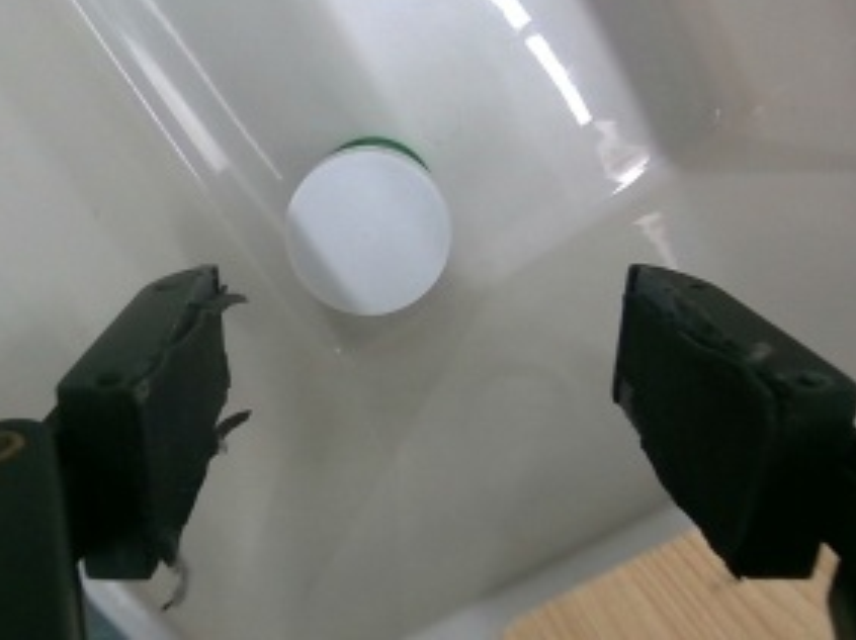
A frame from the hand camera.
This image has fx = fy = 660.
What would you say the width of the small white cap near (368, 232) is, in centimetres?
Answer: 4.1
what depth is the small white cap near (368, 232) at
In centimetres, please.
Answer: 16.0
